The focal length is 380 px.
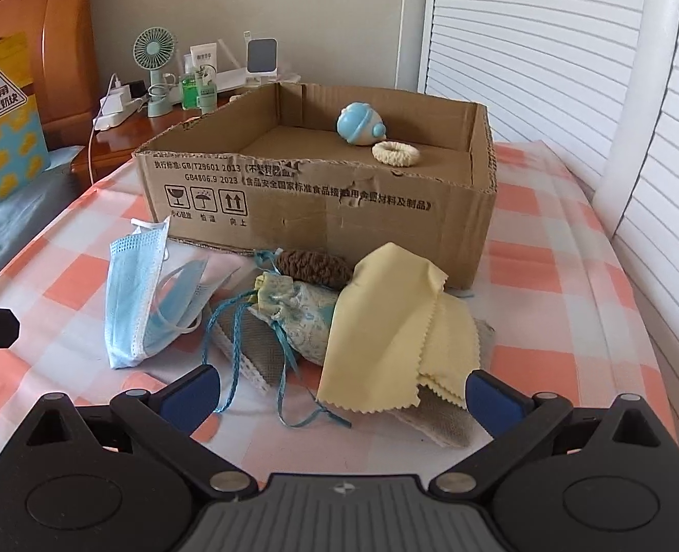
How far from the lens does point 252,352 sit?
195mm

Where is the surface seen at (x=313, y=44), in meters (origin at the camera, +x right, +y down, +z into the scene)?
(-0.072, -0.620, 0.894)

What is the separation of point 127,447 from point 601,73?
550 mm

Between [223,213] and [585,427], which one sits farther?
[223,213]

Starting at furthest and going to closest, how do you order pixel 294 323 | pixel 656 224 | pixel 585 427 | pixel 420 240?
pixel 656 224, pixel 420 240, pixel 294 323, pixel 585 427

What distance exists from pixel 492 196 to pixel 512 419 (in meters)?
0.138

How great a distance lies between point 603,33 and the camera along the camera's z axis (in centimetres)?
31.9

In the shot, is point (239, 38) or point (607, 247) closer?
point (607, 247)

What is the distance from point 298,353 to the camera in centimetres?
19.3

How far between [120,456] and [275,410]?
132 mm

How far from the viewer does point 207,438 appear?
168 millimetres

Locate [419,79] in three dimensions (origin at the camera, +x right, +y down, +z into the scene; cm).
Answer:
(22.2, -55.0, 95.7)

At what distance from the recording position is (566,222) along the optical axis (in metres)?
0.319

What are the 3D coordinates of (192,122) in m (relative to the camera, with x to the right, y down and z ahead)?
(-0.131, -0.137, 0.305)

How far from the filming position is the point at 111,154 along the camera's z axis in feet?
1.966

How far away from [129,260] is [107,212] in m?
0.167

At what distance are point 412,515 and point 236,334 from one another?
143mm

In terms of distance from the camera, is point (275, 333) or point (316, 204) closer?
point (275, 333)

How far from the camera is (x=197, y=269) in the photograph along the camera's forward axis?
22.7 centimetres

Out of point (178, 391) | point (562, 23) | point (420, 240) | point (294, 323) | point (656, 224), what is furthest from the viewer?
point (562, 23)

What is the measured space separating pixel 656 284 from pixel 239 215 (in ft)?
1.282

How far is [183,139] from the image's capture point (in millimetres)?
297

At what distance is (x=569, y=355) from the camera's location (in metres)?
0.202
